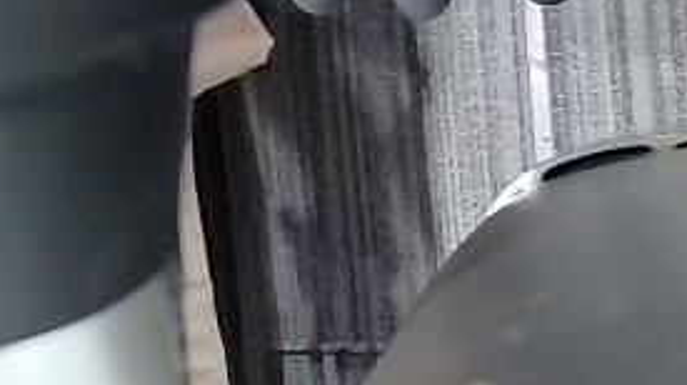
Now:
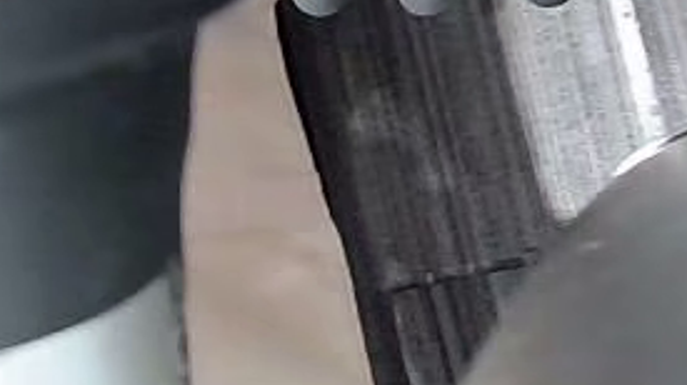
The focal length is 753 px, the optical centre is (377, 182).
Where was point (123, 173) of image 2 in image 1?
on the gripper
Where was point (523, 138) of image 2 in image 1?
[430, 236]
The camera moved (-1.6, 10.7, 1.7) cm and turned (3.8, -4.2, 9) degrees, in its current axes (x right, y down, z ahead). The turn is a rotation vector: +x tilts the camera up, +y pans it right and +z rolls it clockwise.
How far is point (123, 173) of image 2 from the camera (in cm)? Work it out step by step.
Same point in image 1: it moves with the camera, so can't triangulate
Depth: about 6.0 cm
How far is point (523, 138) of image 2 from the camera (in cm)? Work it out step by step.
Same point in image 1: (430, 236)
Lens distortion: small
Corrected for the turn = (430, 236) rotated by (-3.8, 4.2, -9) degrees = (498, 273)
Parallax in y = 273 - 138 = 135 px
Pixels from centre = 273 - 182 = 91 px
Depth = (focal length * move down - pixels from centre * move ahead) / parallax = (753 * 10.7 - 91 * 1.7) / 135 = (8057.1 - 154.7) / 135 = 7902.4 / 135 = 58.5 cm
